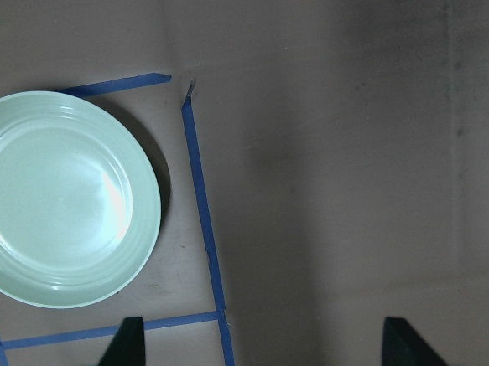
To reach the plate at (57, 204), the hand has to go left.
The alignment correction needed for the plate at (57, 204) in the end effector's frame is 6.7 inches left and 1.2 inches up.
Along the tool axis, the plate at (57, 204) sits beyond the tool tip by 8.3 inches.
